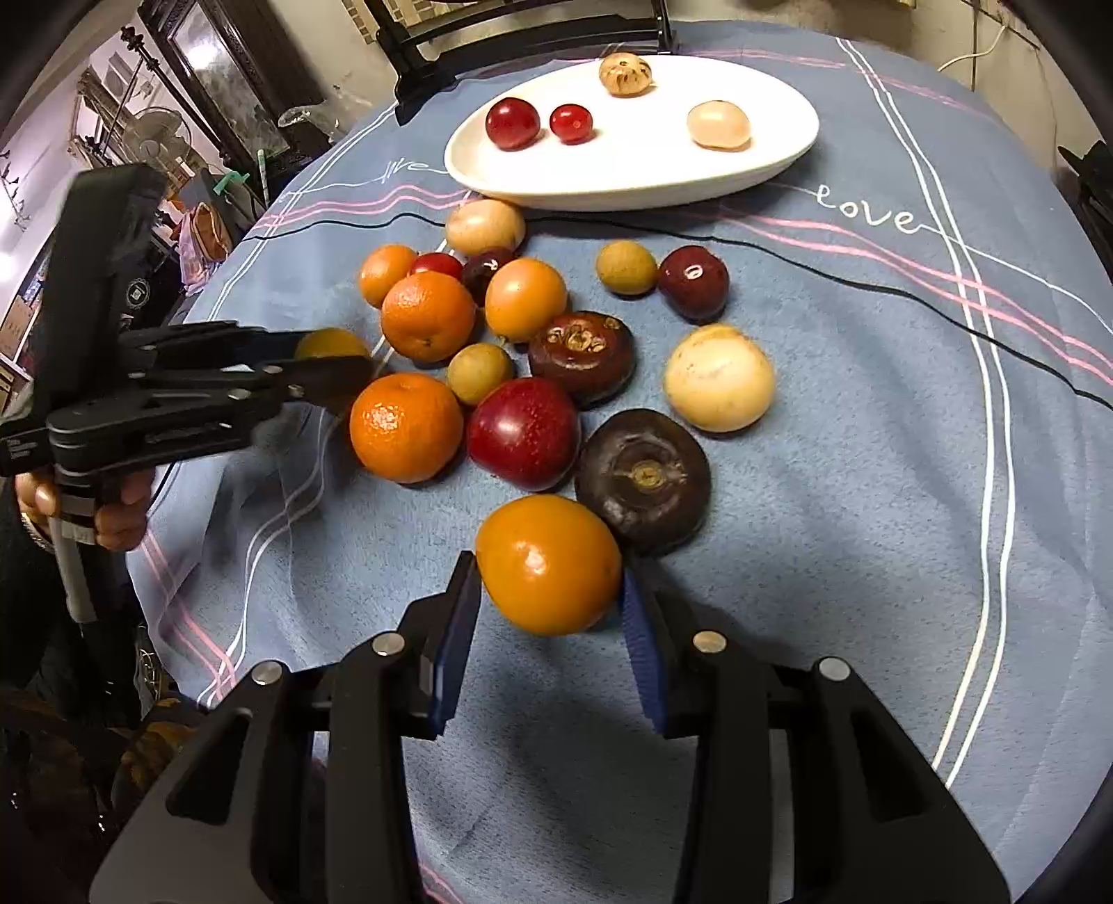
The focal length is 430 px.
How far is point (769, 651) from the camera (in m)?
0.112
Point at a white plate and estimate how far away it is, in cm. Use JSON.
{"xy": [639, 161], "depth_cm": 21.6}
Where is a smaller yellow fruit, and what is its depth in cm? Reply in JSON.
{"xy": [481, 368], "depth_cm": 16.9}
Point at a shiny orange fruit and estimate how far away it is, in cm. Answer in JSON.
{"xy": [550, 560], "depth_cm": 10.0}
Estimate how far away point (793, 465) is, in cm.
13.3
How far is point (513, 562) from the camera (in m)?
0.101
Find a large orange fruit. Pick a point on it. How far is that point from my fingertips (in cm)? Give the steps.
Where the fingertips would meet: pixel (555, 571), depth: about 12.9 cm
Large orange fruit: pixel (407, 418), depth: about 15.0 cm
Ahead = object depth - fingertip depth = 15.0 - 12.9 = 2.1 cm
Right of the fingertips: about -5.4 cm
Down from the fingertips: about -4.9 cm
Distance = sqrt(ahead^2 + right^2 + down^2) = sqrt(2.1^2 + (-5.4)^2 + (-4.9)^2) = 7.6 cm
